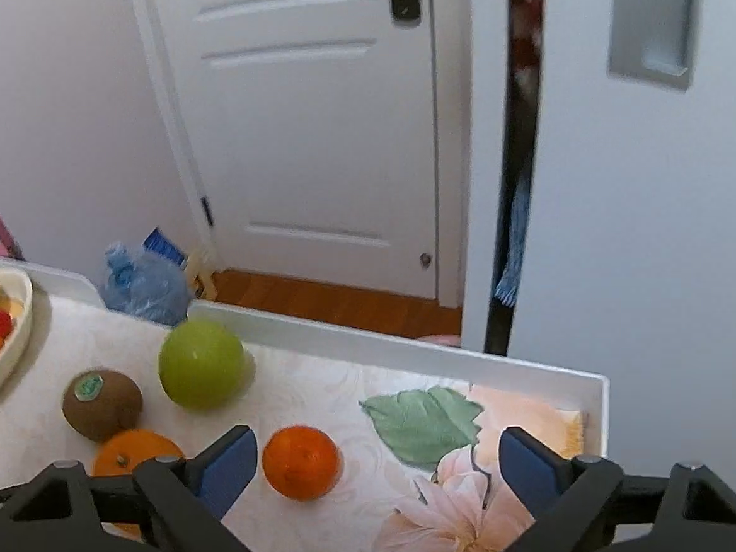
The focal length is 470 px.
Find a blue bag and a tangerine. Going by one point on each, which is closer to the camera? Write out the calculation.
Blue bag: pixel (142, 288), depth: about 97.6 cm
Tangerine: pixel (301, 462), depth: about 22.5 cm
Comparison: 22.5 < 97.6
Closer: tangerine
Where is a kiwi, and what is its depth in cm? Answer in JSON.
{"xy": [101, 403], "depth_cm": 25.0}
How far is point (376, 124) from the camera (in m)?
1.083
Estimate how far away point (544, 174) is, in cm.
24.3
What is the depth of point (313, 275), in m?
1.527
